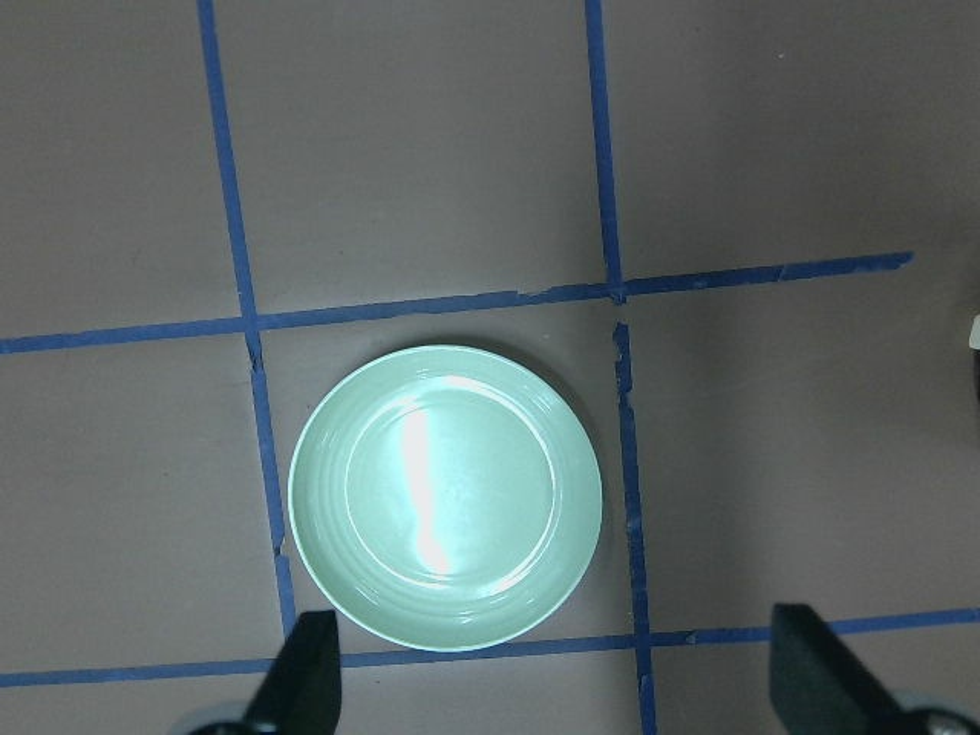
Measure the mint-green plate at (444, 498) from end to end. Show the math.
Real size ≈ 20.9 cm
Edge pixels: (288, 498), (602, 498)
Apparent size = 602 - 288 = 314 px
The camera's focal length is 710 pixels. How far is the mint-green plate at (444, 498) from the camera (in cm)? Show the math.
Distance from the camera = focal length × real size / apparent size = 710 × 20.9 / 314 = 47.3 cm
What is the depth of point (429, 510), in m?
0.483
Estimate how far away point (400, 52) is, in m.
0.449
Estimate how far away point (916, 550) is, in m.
0.476
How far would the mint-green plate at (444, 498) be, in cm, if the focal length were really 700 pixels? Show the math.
Distance from the camera = focal length × real size / apparent size = 700 × 20.9 / 314 = 46.6 cm
